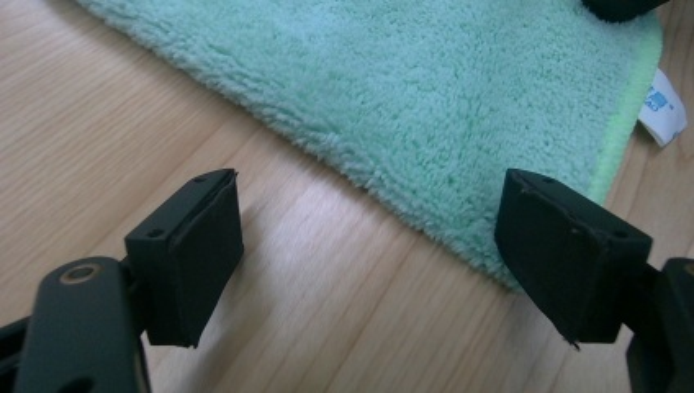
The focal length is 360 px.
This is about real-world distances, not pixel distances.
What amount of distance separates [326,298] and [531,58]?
0.330 feet

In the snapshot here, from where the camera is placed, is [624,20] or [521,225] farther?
[624,20]

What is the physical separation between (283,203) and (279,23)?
2.59 inches

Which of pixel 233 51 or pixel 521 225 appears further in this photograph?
pixel 233 51

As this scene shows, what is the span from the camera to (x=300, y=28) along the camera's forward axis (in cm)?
12.4

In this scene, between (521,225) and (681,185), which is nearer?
(521,225)

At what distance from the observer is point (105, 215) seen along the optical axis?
10.6 centimetres

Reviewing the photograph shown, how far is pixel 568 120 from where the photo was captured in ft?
0.353

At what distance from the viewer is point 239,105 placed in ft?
0.397

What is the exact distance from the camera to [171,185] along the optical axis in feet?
0.360

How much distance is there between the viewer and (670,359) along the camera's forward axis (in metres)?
0.057

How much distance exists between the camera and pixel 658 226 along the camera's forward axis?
0.354 ft

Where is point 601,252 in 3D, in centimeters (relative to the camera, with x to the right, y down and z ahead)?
(4.5, 1.0, 6.2)

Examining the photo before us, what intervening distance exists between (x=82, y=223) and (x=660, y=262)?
6.74 inches

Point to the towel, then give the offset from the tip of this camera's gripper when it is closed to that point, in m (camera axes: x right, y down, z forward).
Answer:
(393, 99), offset (0.004, -0.036, -0.007)

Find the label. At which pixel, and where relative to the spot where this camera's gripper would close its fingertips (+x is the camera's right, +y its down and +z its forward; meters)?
(662, 107), offset (0.094, -0.036, 0.004)

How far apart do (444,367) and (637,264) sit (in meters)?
0.051

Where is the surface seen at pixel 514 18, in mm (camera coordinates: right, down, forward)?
(59, -61, 122)

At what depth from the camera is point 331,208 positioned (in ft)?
0.353
